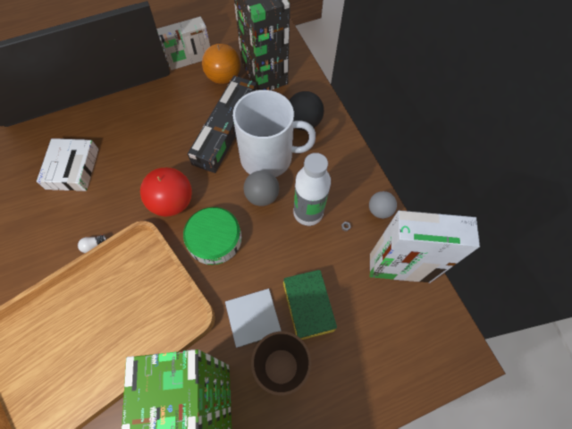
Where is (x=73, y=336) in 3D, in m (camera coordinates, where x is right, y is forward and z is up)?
(-0.298, 0.544, -0.171)

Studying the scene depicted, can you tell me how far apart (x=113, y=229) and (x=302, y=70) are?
1.495 ft

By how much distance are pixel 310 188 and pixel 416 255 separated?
0.159 metres

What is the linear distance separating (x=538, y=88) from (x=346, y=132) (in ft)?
1.225

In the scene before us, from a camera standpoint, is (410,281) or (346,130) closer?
(410,281)

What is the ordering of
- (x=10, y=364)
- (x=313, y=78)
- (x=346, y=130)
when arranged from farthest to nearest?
(x=313, y=78) > (x=346, y=130) > (x=10, y=364)

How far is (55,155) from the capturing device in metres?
0.638

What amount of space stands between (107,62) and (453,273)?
111.0cm

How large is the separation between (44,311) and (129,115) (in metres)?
0.359

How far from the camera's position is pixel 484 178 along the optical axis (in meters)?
0.945

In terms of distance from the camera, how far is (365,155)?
679 mm

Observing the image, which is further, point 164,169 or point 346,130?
point 346,130

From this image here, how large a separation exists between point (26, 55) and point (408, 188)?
1.101m

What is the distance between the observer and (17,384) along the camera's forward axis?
1.698ft

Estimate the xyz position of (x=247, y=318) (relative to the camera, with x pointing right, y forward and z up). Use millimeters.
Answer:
(-56, 554, -149)

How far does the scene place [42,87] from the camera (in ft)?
2.064

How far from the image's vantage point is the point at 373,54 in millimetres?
1223

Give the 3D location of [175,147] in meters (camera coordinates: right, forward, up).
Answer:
(-0.194, 0.680, 0.117)

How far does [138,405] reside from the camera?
312 mm

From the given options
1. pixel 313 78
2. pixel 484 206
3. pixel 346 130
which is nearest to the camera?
pixel 346 130

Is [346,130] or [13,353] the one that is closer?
[13,353]

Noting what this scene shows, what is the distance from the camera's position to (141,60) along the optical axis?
26.30 inches

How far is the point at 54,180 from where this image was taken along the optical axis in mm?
619
